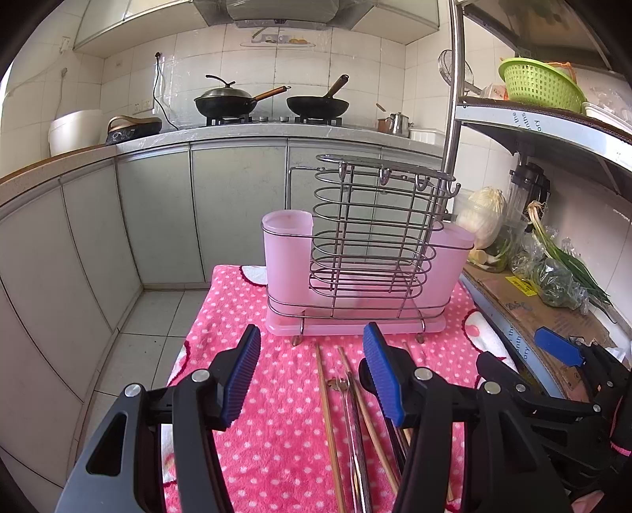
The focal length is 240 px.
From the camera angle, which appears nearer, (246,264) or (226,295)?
(226,295)

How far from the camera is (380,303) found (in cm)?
35.9

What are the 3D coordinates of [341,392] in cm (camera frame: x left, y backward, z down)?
(-3.3, -26.1, 14.8)

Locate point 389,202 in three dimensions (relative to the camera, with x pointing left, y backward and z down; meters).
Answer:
(-0.348, -1.055, -0.300)

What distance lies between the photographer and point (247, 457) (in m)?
0.184

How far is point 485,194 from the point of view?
0.489 metres

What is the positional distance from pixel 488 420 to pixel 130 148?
46.63 inches

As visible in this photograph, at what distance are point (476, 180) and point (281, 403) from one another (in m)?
1.084

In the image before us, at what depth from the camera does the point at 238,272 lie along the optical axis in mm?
444

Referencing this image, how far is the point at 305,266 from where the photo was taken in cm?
29.1

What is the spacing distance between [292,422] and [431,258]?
0.253 m

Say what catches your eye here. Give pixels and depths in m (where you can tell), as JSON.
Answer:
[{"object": "wire utensil rack", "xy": [369, 245]}, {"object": "green basket", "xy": [541, 85]}, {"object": "small fork", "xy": [343, 388], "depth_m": 0.266}]

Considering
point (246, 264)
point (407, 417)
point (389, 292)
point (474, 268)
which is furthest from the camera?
point (246, 264)

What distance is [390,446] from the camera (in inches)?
7.88

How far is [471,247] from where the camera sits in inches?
10.57

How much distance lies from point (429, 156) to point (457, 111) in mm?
570

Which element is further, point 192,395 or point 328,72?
point 328,72

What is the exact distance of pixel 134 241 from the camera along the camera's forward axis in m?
0.932
